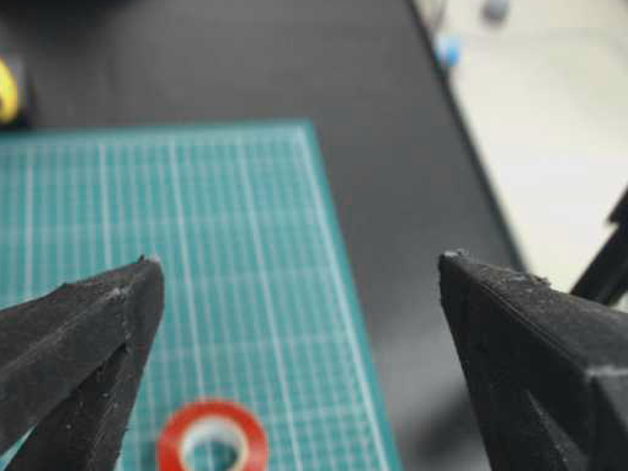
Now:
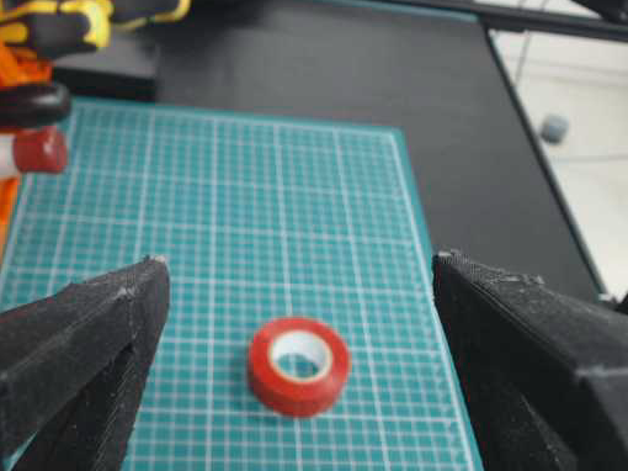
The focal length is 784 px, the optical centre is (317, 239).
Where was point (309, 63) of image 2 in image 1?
[204, 47]
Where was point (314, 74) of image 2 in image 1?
[210, 62]
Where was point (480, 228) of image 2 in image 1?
[404, 237]
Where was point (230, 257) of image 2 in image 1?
hidden
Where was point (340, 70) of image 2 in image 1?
[239, 52]
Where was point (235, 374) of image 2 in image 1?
out of view
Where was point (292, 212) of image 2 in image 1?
[196, 251]
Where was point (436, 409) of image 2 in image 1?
out of view
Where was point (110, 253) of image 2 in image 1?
out of view
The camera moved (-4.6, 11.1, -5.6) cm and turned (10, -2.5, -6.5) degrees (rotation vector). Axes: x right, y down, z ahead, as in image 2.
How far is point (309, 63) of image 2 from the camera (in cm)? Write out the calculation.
In image 1: (204, 47)
Lens distortion: small
Without the rotation = (204, 47) rotated by (-10, 2.5, 6.5) degrees = (255, 179)
Disparity in y = 179 − 63 = 116 px
Pixels from centre = 179 − 239 = -60 px
Depth = (focal length × move down − pixels from centre × move ahead) ÷ disparity = (784 × 11.1 − (-60) × (-5.6)) ÷ 116 = (8702.4 − 336) ÷ 116 = 8366.4 ÷ 116 = 72.1 cm
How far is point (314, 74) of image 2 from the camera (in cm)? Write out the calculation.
In image 1: (210, 62)
Lens distortion: small
Without the rotation = (210, 62) rotated by (-10, 2.5, 6.5) degrees = (259, 193)
Disparity in y = 193 − 74 = 119 px
Pixels from centre = 193 − 239 = -46 px
Depth = (focal length × move down − pixels from centre × move ahead) ÷ disparity = (784 × 11.1 − (-46) × (-5.6)) ÷ 119 = (8702.4 − 257.6) ÷ 119 = 8444.8 ÷ 119 = 71.0 cm
